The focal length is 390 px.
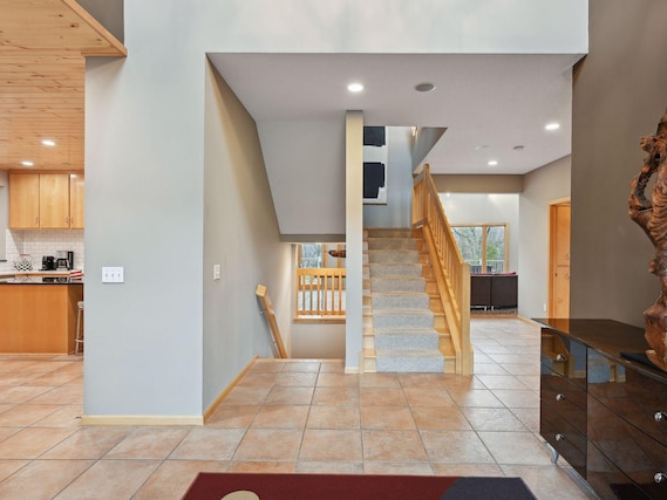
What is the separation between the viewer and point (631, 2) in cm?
251

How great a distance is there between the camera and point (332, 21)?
9.52 feet

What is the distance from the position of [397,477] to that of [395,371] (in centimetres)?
188

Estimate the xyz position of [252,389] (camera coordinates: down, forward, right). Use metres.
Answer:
(1.29, 3.58, -0.75)

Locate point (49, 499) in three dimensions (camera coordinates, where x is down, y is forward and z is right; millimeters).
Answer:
(1309, 2026, -1486)

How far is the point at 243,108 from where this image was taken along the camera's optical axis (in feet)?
13.1

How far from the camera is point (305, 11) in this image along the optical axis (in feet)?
9.57

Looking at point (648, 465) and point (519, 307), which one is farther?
point (519, 307)

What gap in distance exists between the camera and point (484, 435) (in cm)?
271

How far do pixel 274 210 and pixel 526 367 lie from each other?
384cm

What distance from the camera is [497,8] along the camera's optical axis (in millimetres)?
2891

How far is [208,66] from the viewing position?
9.68 ft

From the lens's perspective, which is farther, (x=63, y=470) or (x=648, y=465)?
(x=63, y=470)

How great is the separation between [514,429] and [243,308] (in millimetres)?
2673

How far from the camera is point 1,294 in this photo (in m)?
4.74

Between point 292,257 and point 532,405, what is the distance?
5.06m

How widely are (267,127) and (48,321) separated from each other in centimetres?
362

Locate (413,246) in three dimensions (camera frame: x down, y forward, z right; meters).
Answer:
(-0.06, 6.15, 1.27)

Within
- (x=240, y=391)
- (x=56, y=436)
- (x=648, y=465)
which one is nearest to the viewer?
(x=648, y=465)

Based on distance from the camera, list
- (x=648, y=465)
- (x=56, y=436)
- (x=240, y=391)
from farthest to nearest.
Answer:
1. (x=240, y=391)
2. (x=56, y=436)
3. (x=648, y=465)

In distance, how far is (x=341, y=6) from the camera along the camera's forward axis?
291cm

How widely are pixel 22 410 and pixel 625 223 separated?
15.6ft

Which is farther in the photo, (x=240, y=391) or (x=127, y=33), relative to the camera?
(x=240, y=391)
